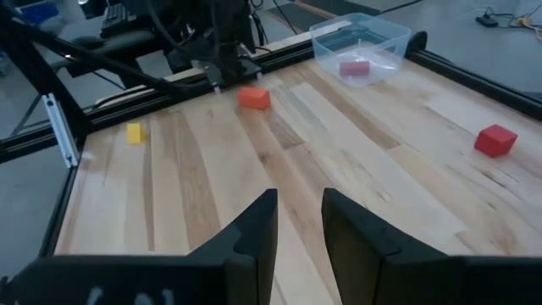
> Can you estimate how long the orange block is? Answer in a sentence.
I'd say 2.8 inches.
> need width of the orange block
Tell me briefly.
Maybe 1.7 inches.
